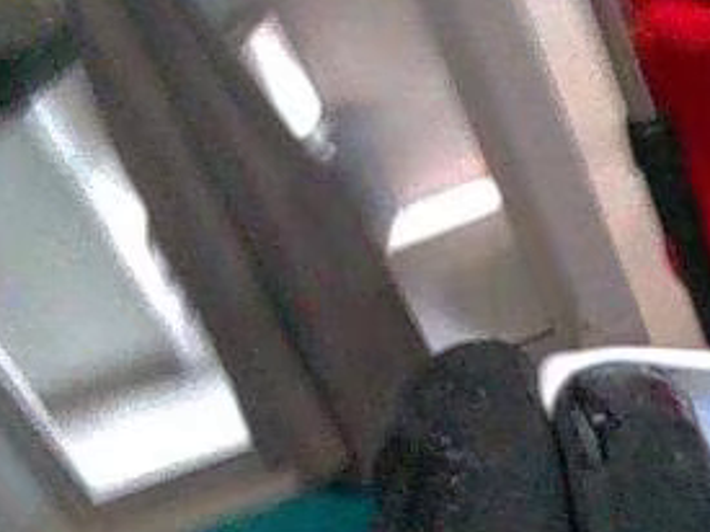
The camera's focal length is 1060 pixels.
[INFO] estimated 3D distance, the spot at pixel (618, 380) to the spot at pixel (688, 256): 488 mm.
[INFO] the spot at pixel (639, 530) distance to camera: 65 mm.
[INFO] greater camera distance (the spot at pixel (628, 78), the spot at pixel (587, 388)): The spot at pixel (628, 78).
[INFO] true distance the spot at pixel (708, 148) to the spot at pixel (706, 102): 29 mm.
[INFO] viewer distance to the spot at pixel (706, 102): 504 mm.
[INFO] lens-to-spot at pixel (688, 256) distance: 549 mm.
[INFO] est. distance the spot at pixel (639, 530) to the spot at pixel (587, 388): 21 mm.
[INFO] the spot at pixel (618, 380) z-depth: 87 mm.
